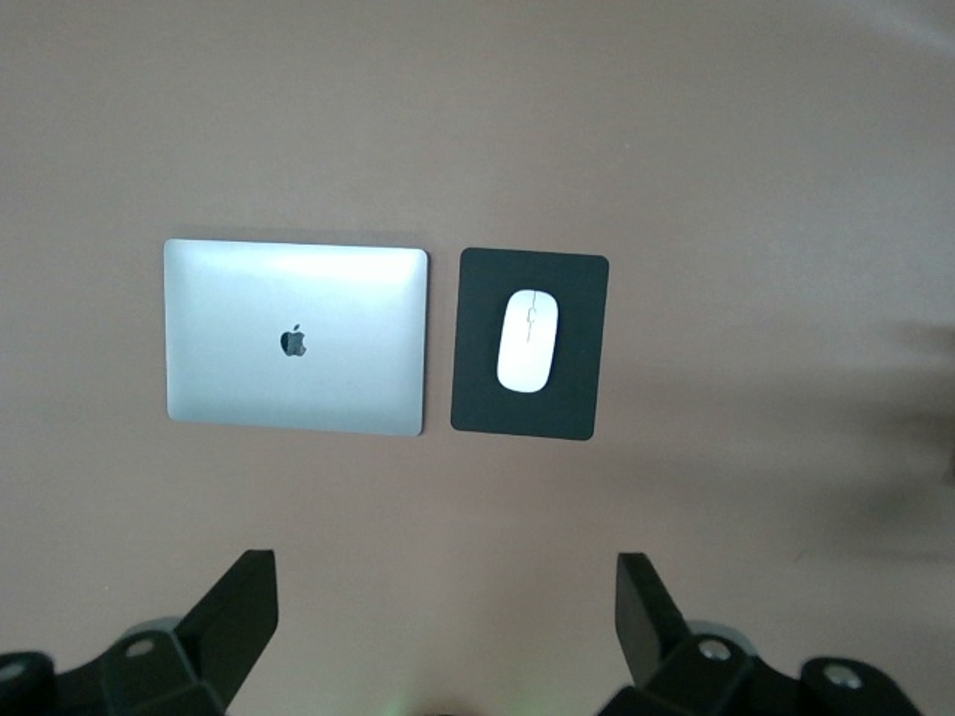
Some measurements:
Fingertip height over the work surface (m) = 0.499
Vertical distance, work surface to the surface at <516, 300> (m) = 0.015
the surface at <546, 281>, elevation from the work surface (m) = 0.000
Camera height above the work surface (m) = 0.653
